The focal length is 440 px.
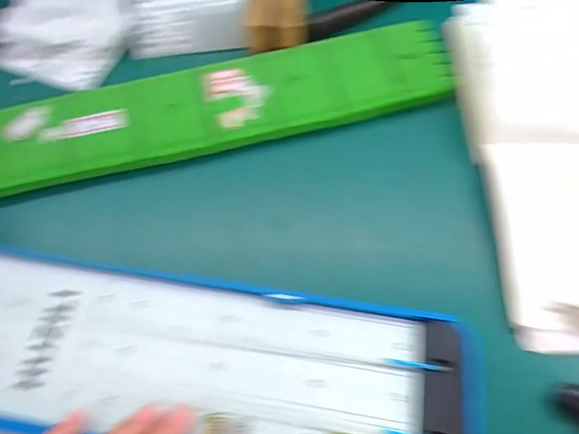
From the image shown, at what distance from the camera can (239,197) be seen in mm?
296

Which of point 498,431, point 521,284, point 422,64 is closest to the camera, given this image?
point 498,431

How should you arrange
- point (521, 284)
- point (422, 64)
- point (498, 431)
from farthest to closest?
point (422, 64), point (521, 284), point (498, 431)

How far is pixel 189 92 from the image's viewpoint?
30.4 cm

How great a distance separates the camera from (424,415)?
0.219 meters

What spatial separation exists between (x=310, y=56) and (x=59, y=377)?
0.848ft

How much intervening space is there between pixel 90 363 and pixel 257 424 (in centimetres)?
9.3

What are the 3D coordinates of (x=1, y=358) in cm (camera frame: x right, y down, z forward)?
(-15.4, 7.6, 23.4)

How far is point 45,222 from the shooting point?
0.267m

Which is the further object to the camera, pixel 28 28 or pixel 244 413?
pixel 28 28

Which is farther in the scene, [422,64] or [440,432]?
[422,64]

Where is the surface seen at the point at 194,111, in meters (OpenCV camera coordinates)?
(-0.065, -0.072, 0.300)

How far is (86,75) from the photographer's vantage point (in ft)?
1.077

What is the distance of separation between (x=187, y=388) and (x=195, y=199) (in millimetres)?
120

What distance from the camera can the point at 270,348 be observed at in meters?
0.234

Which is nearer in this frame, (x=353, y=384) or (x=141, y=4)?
(x=353, y=384)

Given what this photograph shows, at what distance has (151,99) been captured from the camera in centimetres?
30.2

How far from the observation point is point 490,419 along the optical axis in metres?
0.214

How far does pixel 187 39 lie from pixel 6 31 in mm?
133

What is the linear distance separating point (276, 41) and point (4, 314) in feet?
0.812

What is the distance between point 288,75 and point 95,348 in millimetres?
214

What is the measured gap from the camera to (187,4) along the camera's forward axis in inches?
12.89

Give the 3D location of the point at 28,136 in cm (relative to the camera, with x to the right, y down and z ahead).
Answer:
(-17.2, -5.3, 28.8)
